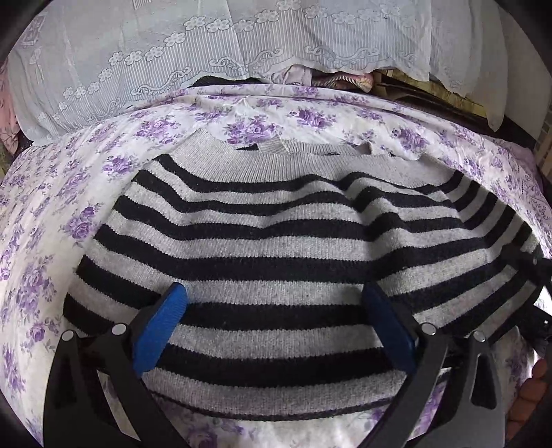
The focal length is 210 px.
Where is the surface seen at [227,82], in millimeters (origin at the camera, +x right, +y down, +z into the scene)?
(-112, -347, 418)

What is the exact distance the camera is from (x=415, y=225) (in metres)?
0.13

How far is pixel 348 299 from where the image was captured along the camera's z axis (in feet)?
0.33

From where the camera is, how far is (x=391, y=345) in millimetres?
70

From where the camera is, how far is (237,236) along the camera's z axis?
0.441 ft

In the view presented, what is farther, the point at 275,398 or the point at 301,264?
the point at 301,264

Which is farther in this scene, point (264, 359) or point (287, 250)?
point (287, 250)

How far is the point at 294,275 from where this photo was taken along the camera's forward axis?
0.11 m

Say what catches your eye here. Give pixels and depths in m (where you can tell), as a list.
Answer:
- floral bedsheet (52, 224)
- striped sweater (276, 224): 0.141 m

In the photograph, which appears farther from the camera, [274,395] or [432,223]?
[432,223]

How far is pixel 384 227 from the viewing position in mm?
124

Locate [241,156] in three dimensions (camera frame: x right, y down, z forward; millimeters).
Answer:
(-33, -71, 207)

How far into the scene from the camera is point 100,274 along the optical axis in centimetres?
10.1

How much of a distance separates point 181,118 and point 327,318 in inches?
13.70

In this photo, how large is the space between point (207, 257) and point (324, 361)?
0.288 feet

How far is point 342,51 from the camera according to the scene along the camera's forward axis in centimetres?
32.9

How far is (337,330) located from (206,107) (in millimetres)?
369

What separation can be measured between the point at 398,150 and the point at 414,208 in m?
0.16
